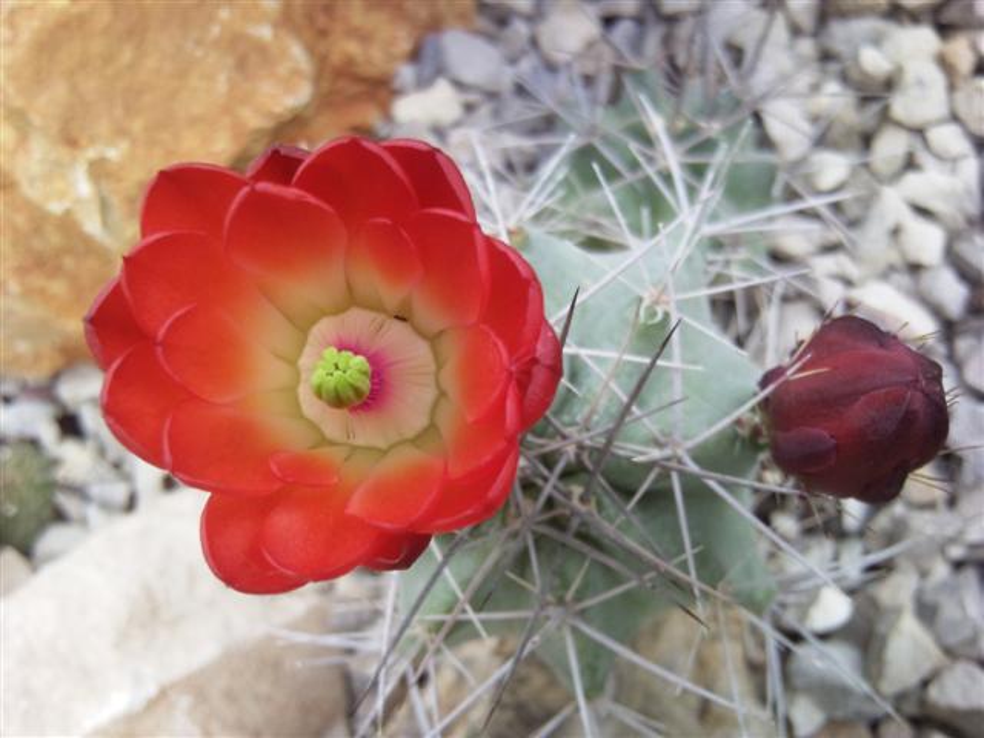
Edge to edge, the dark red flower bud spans 0.8 inches.
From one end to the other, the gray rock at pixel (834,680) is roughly 0.7 inches.
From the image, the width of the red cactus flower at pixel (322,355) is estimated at 2.0 inches.
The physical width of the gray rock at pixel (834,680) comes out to 0.4 inches.
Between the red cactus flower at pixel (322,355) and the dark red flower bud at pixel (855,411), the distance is 2.5 inches.
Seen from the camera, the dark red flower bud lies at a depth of 8.9 inches.
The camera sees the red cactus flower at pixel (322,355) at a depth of 9.2 inches.
